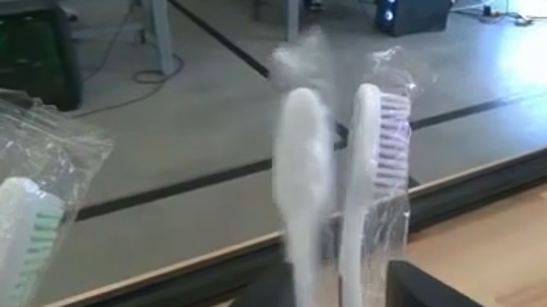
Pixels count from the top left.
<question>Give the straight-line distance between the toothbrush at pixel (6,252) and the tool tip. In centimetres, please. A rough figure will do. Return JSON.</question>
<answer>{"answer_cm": 7}</answer>
